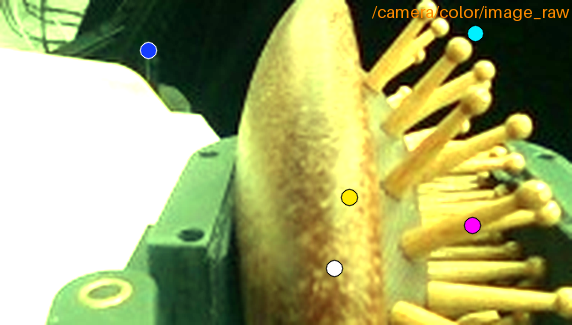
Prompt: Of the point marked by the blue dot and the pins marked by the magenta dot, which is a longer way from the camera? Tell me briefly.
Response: The point marked by the blue dot.

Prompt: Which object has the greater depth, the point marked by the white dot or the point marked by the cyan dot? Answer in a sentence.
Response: The point marked by the cyan dot is more distant.

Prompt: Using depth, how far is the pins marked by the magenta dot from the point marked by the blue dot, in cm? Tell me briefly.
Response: Around 145.7 cm, point to point.

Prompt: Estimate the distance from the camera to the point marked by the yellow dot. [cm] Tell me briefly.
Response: Roughly 7.5 cm.

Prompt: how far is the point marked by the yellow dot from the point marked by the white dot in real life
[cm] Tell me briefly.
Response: Somewhere around 0.9 cm.

